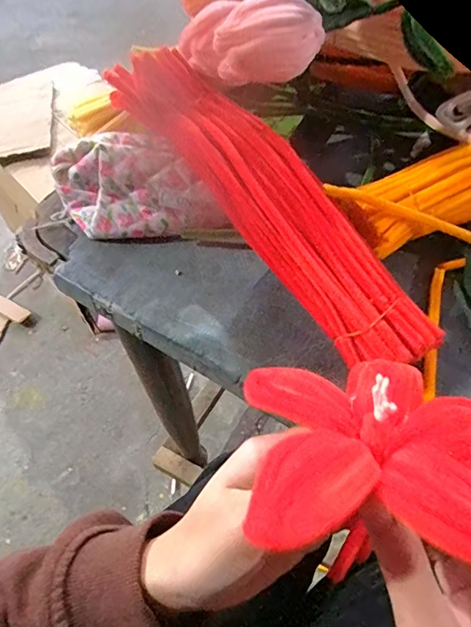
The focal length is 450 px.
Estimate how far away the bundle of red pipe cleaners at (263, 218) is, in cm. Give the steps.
Opposite edges: (139, 53), (413, 364)
Physical span ≈ 29.0 cm
Apparent span = √((413 − 139)² + (364 − 53)²) = 414 px
Distance = focal length × physical span / apparent span = 450 × 29.0 / 414 = 31.5 cm
